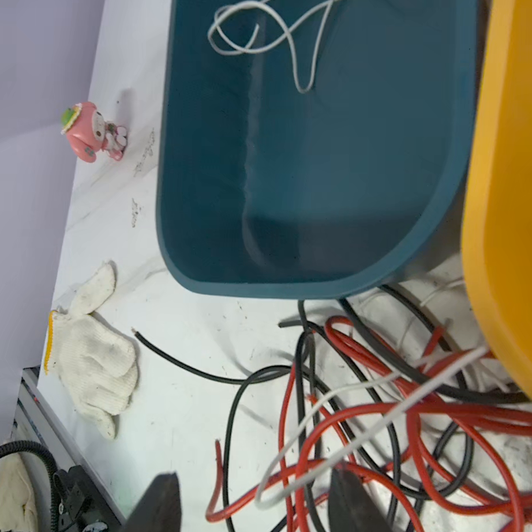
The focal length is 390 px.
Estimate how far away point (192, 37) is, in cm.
23.8
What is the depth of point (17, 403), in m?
0.557
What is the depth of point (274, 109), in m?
0.251
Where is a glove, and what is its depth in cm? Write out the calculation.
Location: (96, 359)
Edges: (74, 297), (112, 439)
Size in pixels = √((112 − 74)² + (439 − 297)²) = 147 px
Real size ≈ 15.0 cm
Distance from the camera = focal length × real size / size in pixels = 390 × 15.0 / 147 = 39.8 cm
